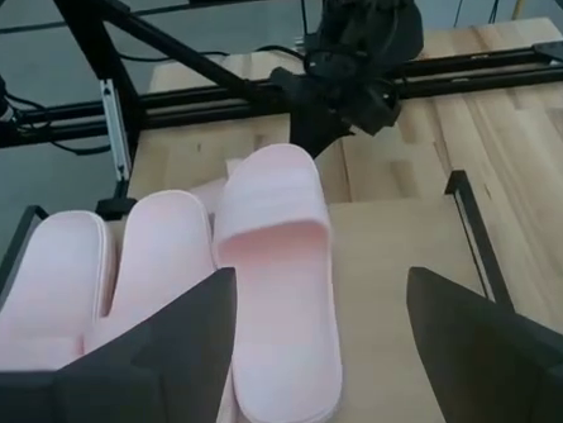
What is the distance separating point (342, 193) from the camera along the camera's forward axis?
0.590m

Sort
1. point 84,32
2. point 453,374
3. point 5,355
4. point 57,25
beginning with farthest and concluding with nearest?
point 57,25 > point 84,32 > point 5,355 > point 453,374

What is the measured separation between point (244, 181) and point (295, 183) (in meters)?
0.047

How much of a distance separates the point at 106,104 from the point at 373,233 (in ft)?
1.587

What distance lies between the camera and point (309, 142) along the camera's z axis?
1.694 ft

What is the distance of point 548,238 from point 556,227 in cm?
2.2

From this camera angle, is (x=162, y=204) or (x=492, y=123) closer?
(x=162, y=204)

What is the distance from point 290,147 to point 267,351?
0.198 meters

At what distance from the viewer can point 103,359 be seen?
0.199 feet

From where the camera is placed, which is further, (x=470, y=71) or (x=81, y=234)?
(x=470, y=71)

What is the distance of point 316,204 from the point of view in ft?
1.080

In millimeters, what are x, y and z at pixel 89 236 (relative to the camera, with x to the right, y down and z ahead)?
(-172, 22, 370)

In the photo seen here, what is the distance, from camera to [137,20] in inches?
22.61

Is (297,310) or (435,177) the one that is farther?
(435,177)

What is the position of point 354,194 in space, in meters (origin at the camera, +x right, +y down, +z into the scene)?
(0.105, -0.024, 0.586)

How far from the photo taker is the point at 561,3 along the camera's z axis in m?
2.294

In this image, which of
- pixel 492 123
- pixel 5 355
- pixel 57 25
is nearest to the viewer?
pixel 5 355

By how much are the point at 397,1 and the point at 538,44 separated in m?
0.451

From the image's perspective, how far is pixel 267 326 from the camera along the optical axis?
0.307 metres

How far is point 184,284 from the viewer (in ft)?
1.076

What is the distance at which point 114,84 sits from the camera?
2.114 feet

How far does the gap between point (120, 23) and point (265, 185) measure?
38.3cm

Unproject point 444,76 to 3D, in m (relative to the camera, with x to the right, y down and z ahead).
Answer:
(0.282, -0.232, 0.699)
